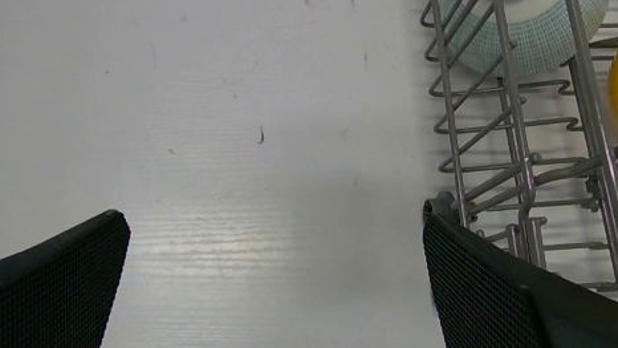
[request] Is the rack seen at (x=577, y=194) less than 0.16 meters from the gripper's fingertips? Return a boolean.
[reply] False
